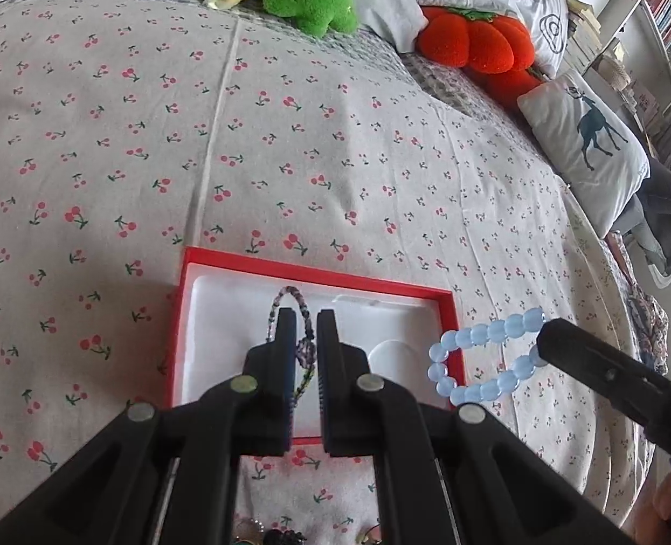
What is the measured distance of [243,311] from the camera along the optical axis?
171 millimetres

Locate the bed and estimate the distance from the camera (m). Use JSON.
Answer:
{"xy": [103, 140], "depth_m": 0.195}

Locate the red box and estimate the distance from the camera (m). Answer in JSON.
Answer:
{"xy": [318, 275], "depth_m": 0.186}

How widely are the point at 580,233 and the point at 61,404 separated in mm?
721

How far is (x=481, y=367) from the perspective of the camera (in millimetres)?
287

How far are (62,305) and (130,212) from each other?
78 millimetres

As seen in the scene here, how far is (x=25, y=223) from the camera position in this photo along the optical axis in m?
0.142

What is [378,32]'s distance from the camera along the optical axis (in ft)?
1.826

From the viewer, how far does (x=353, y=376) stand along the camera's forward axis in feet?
0.283

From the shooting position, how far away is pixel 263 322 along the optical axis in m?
0.175

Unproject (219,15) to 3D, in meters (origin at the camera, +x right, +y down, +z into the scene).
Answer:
(-0.126, -0.288, 0.275)

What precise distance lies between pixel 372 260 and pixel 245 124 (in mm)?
161

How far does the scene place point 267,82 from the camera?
0.275 meters

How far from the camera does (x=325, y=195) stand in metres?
0.277

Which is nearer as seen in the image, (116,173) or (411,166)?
(116,173)

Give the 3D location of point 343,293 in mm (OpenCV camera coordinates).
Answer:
(5, 13, 200)

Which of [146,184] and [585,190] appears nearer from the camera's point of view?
[146,184]

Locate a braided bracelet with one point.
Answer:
(289, 299)

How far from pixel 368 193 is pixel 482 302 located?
162 mm

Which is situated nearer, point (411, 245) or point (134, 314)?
point (134, 314)
